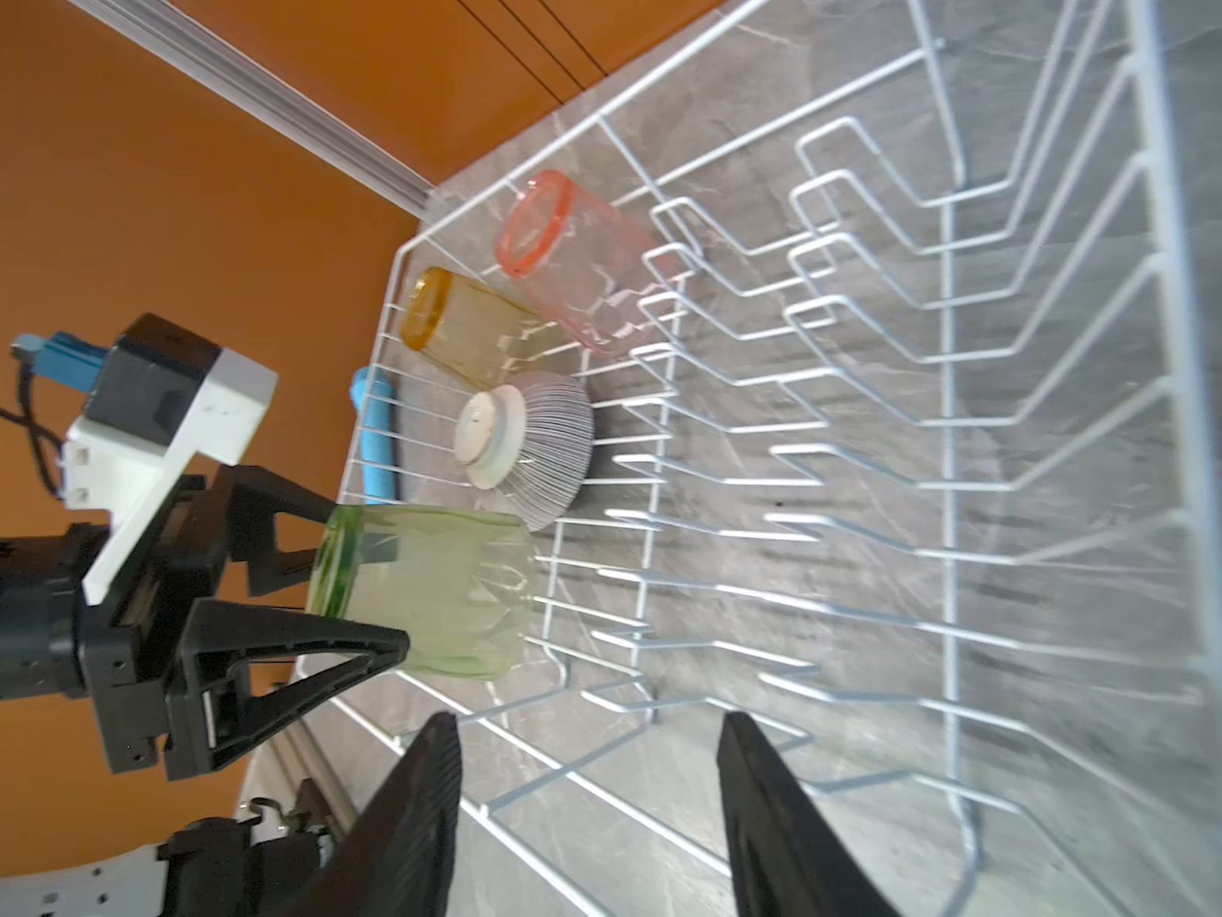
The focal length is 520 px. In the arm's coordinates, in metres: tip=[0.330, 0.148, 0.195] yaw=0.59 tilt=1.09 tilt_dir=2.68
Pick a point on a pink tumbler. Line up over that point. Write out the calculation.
Pink tumbler: at (571, 246)
Spot straight below the gripper: (890, 702)
Error right in the image ~ -0.090 m
Error up in the image ~ 0.220 m
Image right, in the arm's axes = (cos(yaw), sin(yaw)) = (cos(0.59), sin(0.59)) = (0.831, 0.556)
Image up, in the arm's axes = (-sin(yaw), cos(yaw)) = (-0.556, 0.831)
Move = error right * image right + error up * image up = -0.090 * (0.831, 0.556) + 0.220 * (-0.556, 0.831) = (-0.197, 0.133) m
Goal = tip + move = (0.330, 0.148) + (-0.197, 0.133) = (0.133, 0.281) m
Distance to move = sqrt((-0.197)**2 + 0.133**2) = 0.238 m
Lined up already (within 0.02 m)? 0.238 >= 0.02, so no
